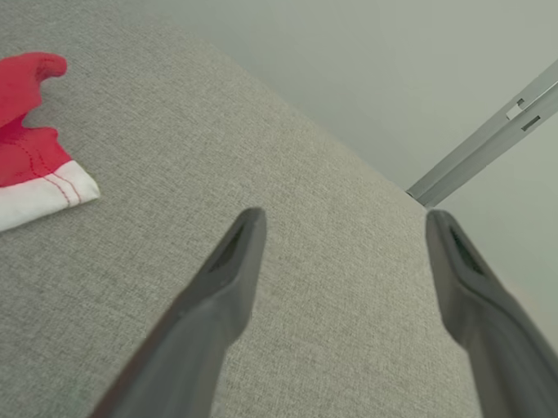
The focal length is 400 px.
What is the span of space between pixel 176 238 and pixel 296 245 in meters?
0.080

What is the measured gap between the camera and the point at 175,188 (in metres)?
0.241

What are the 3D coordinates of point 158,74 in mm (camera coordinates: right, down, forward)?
(-87, -99, 303)

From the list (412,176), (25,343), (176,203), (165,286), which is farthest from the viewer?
(412,176)

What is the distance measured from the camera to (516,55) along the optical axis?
22.97 inches

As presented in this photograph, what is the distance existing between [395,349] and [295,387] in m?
0.087

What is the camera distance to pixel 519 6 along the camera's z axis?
542 mm

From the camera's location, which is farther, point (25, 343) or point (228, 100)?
point (228, 100)

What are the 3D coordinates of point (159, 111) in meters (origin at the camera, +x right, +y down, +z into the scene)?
(-0.079, -0.066, 0.277)

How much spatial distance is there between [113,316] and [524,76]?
0.682 metres

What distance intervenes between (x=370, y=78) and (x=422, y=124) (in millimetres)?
127

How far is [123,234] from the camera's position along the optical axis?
20.5cm

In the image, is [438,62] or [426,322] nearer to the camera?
[426,322]

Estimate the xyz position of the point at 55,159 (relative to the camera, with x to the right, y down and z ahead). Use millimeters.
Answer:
(-102, -23, 194)

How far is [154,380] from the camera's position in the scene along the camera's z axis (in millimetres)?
65

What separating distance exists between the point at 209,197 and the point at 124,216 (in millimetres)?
53

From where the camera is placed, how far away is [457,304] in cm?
7.8

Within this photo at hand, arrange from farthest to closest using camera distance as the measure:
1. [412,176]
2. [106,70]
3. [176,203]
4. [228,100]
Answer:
[412,176], [228,100], [106,70], [176,203]

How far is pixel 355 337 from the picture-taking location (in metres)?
0.246

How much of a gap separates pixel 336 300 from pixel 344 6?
20.47 inches

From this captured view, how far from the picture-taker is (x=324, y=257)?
10.82 inches

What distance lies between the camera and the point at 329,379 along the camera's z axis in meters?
0.217
